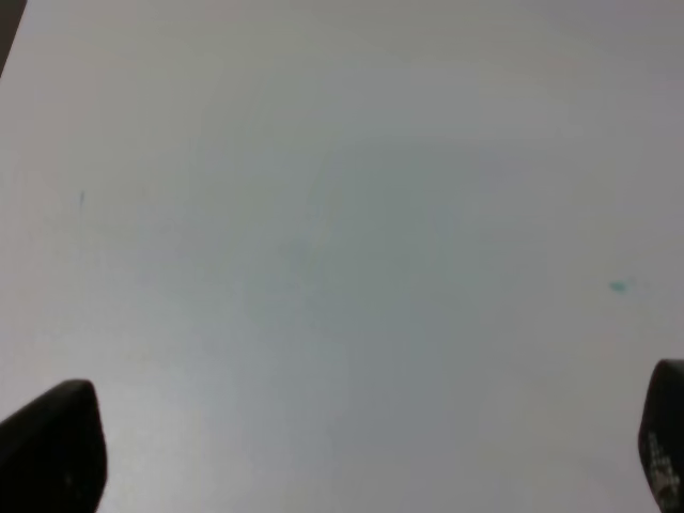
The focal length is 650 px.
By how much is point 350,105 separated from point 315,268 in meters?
0.136

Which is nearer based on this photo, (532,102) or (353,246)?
(353,246)

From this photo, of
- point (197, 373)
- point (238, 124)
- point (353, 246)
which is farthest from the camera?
point (238, 124)

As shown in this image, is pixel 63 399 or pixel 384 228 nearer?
pixel 63 399

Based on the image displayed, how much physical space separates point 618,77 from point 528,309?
0.210 metres

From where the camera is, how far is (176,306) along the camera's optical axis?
38.0 cm

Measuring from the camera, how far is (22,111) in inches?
17.96

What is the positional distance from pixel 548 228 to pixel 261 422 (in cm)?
21.3

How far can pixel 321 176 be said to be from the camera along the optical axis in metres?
0.430

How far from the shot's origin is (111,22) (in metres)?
0.504

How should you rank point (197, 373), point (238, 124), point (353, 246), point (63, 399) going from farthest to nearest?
1. point (238, 124)
2. point (353, 246)
3. point (197, 373)
4. point (63, 399)

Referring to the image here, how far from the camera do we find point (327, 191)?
424 mm

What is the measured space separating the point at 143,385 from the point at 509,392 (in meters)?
0.198

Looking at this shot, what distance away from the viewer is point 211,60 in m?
0.484

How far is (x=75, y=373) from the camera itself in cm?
35.8

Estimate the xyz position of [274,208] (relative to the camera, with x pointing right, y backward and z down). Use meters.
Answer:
(-0.043, -0.416, -0.029)

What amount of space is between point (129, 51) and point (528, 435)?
38.3 centimetres

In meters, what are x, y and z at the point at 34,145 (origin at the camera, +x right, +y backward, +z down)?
(-0.205, -0.440, -0.073)

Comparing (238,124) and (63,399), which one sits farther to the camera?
(238,124)

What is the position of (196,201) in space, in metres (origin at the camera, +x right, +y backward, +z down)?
(-0.093, -0.419, -0.034)

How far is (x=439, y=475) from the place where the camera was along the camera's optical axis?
0.332 metres

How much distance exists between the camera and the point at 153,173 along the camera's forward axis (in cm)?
43.0

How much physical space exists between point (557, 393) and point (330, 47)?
0.297m
